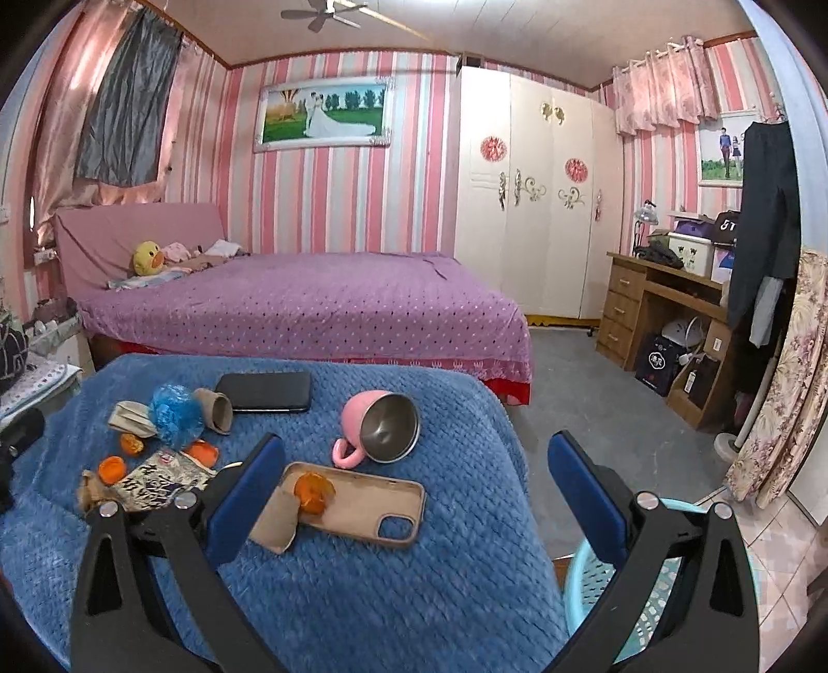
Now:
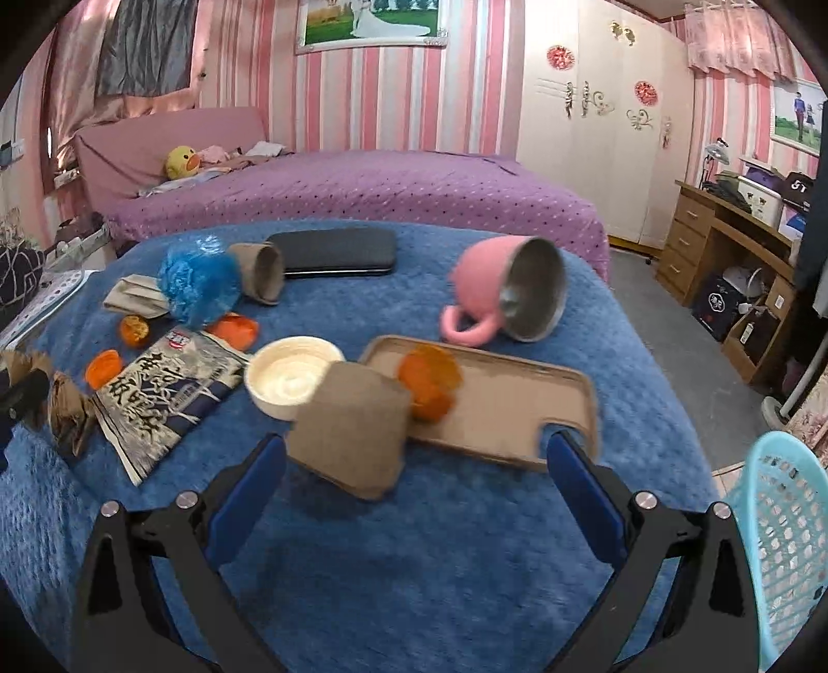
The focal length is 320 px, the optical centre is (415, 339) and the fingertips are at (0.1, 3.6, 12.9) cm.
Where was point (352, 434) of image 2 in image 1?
[268, 519]
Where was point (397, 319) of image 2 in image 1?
[306, 449]
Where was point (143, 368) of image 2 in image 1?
[144, 474]
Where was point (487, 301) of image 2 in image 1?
[356, 439]
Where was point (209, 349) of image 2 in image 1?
[188, 465]
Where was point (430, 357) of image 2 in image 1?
[311, 479]
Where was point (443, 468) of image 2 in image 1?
[322, 540]
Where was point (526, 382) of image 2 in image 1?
[380, 491]
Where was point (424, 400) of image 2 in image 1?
[307, 503]
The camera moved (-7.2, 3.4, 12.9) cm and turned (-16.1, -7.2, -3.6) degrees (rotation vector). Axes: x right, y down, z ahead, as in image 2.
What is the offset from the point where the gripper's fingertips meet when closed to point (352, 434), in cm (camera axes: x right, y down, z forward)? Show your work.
Same point in image 1: (268, 519)
Lens distortion: too large to triangulate
Depth ≈ 13.5 cm
Right of the camera ≈ -2.7 cm
Down from the camera ≈ 4.2 cm
From the fingertips = (right, down, depth) - fingertips = (-2.7, 4.2, 13.5) - (0.1, 3.6, 12.9) = (-2.8, 0.6, 0.6) cm
Between the fingers? maybe
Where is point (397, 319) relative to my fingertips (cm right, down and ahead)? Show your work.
Same point in image 1: (306, 449)
Lens distortion: too large to triangulate
Depth ≈ 24.9 cm
Right of the camera = (x - centre x) · depth / focal length = (397 - 415) · 24.9 / 320 = -1.4 cm
Down from the camera = (y - centre y) · depth / focal length = (319 - 339) · 24.9 / 320 = -1.6 cm
From the fingertips = (right, down, depth) - fingertips = (-1.4, -1.6, 24.9) - (0.1, 3.6, 12.9) = (-1.5, -5.2, 12.0) cm
Between the fingers? no
